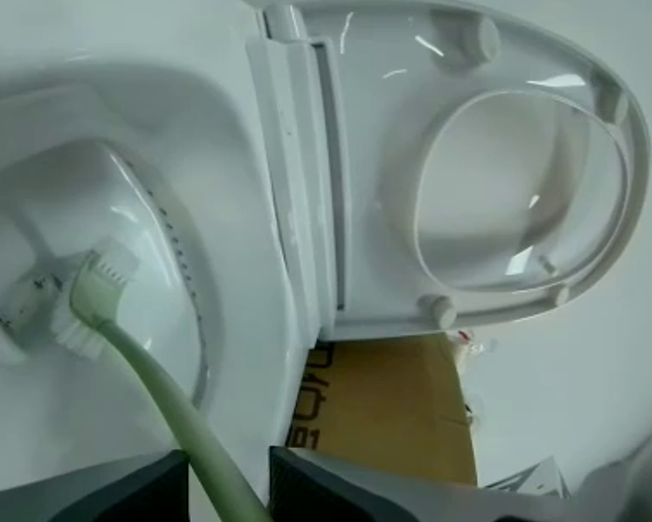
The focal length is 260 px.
<question>Estimate the camera's range to the surface at (388, 208). I need it in mm. Tell me briefly.</question>
<answer>Estimated at 299 mm.</answer>
<question>In this picture, how far from the camera is the surface at (30, 427), in mm? Tell me briefly.</question>
<answer>Its depth is about 119 mm.</answer>
<question>The surface at (218, 353) — depth, in mm? Tell me briefly.</question>
<answer>Close to 267 mm.</answer>
<question>If I drew a straight line from the surface at (47, 441) to the surface at (388, 208), how long would it be, in mm? Tell me briefly.</question>
<answer>Approximately 461 mm.</answer>
<question>Depth comparison between the surface at (175, 369) and the surface at (111, 154): which is farther? Tell me briefly.</question>
<answer>The surface at (175, 369), it's more distant.</answer>
